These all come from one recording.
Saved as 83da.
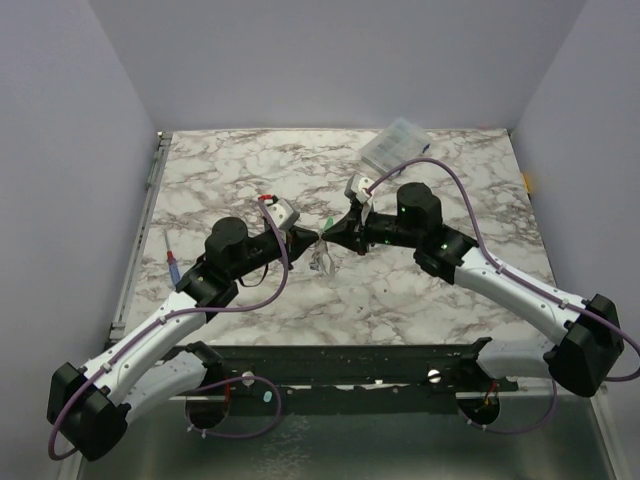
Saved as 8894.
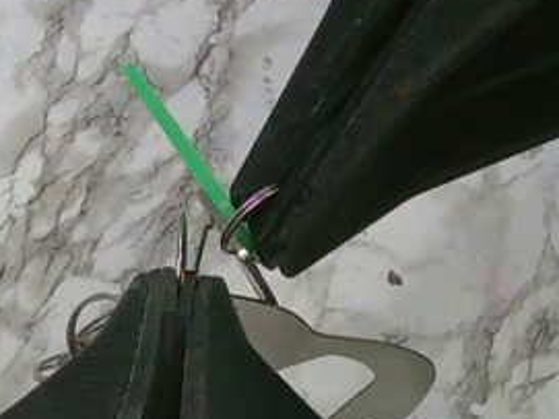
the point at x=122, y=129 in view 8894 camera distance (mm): 453
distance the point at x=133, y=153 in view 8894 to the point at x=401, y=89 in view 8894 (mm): 337
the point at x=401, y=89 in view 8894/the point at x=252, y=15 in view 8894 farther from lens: point at x=252, y=15 in view 8894
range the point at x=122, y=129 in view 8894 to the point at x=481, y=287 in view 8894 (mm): 214
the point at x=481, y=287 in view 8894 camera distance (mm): 436
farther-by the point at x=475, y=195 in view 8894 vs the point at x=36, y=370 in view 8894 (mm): 93
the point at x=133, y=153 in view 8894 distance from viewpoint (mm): 446
